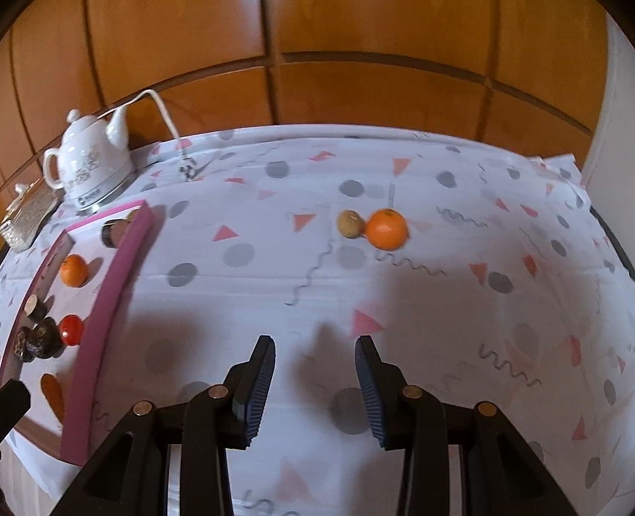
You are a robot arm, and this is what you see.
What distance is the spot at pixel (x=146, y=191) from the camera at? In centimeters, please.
About 31.6 centimeters.

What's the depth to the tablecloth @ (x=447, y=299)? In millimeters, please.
About 203 millimeters.

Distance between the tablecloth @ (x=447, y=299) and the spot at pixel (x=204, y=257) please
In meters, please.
About 0.227 meters.

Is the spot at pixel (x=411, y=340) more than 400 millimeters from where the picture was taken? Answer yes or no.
No.

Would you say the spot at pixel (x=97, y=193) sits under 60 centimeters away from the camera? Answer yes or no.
Yes.

